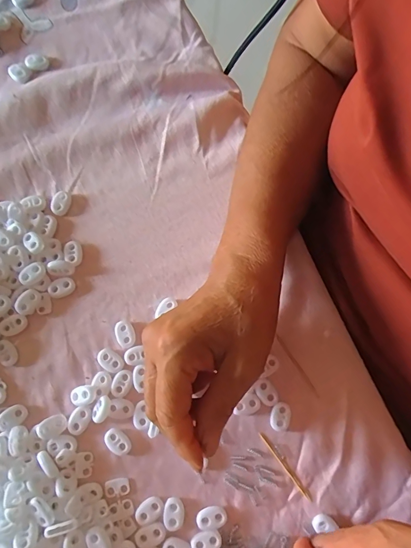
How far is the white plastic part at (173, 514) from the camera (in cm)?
27.7
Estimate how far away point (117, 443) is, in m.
0.286
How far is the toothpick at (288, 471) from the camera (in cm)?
28.9
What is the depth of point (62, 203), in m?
0.327
